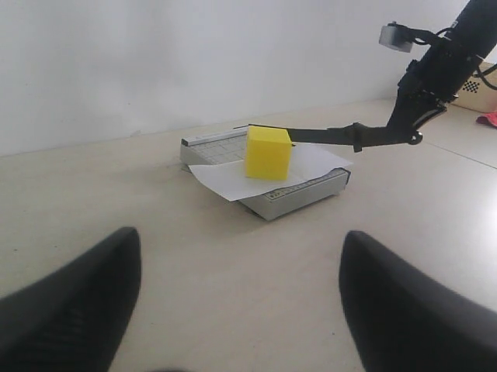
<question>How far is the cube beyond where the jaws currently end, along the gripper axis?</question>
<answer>Around 40.6 centimeters to go.</answer>
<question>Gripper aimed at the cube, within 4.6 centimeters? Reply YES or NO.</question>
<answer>NO</answer>
